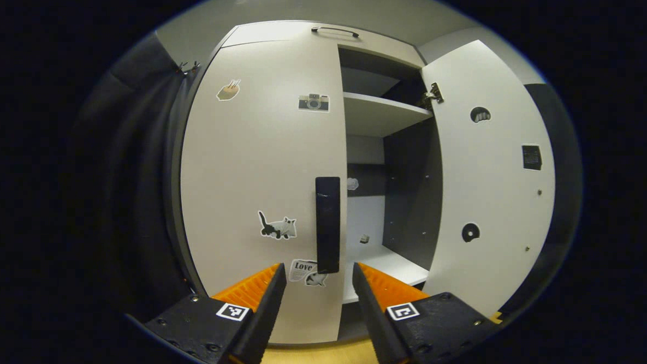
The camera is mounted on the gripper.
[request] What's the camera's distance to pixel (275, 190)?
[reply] 22.4 cm or so.
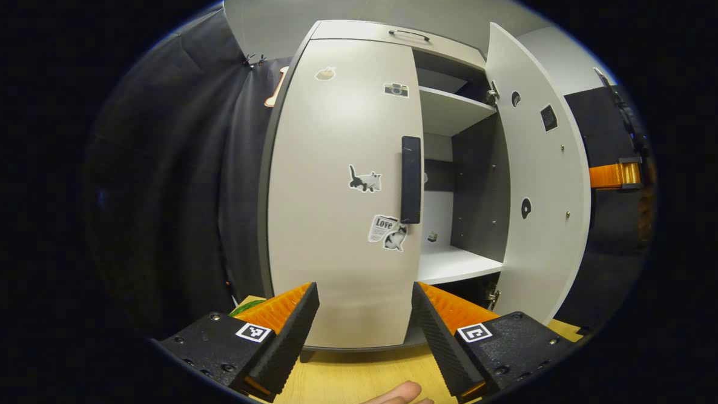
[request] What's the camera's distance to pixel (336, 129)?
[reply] 28.8 cm or so.
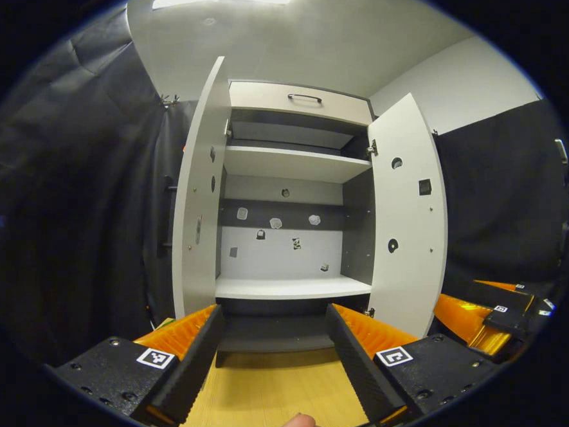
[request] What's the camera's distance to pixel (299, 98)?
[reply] 59.2 cm or so.
